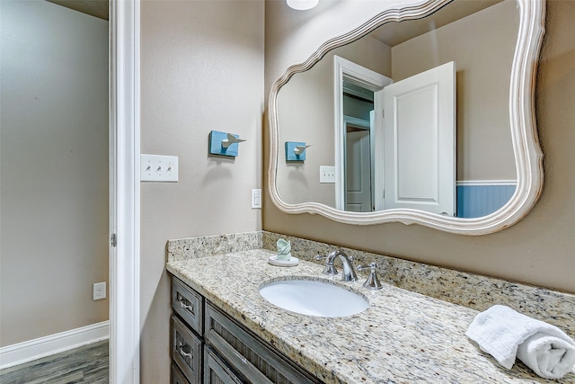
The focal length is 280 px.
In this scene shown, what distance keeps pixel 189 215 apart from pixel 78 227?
4.09 feet

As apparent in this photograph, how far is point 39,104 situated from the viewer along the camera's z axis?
1869 millimetres

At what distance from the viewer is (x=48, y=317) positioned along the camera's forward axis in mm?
1899

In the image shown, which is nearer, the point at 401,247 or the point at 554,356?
the point at 554,356

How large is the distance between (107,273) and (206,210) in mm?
1329

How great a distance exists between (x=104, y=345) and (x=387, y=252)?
216 cm

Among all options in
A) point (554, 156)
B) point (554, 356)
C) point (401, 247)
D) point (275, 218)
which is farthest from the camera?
point (275, 218)

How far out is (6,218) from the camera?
177 cm

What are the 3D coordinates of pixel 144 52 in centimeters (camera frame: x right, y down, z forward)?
(-64, -62, 123)

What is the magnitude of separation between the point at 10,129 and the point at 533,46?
2.63 m

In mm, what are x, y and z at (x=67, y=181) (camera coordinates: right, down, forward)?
(-1558, -76, 1970)

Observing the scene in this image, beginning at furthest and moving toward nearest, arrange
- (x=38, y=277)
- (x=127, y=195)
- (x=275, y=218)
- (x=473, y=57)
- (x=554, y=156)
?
1. (x=38, y=277)
2. (x=275, y=218)
3. (x=127, y=195)
4. (x=473, y=57)
5. (x=554, y=156)

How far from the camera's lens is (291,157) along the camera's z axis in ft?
4.83

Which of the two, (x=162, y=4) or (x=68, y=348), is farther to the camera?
(x=68, y=348)

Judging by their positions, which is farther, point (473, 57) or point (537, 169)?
point (473, 57)

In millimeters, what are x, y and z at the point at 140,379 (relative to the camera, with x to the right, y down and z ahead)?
(-640, 818, 1209)

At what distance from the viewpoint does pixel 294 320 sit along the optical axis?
0.70 m

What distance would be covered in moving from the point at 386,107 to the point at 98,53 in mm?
2213

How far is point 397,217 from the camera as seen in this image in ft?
3.20

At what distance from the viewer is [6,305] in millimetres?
1771

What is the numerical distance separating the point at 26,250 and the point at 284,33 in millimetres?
2129

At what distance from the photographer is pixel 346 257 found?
104 centimetres

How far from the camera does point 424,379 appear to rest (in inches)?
19.1
